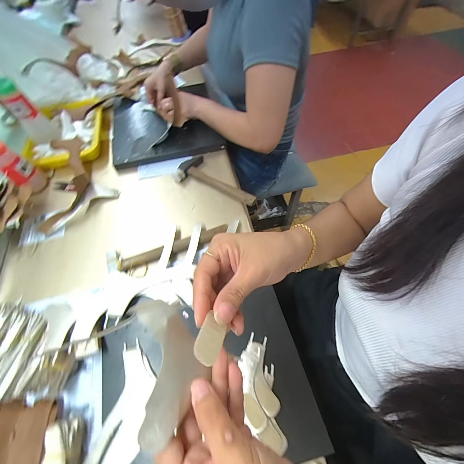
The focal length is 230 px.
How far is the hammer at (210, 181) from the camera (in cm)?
56.8
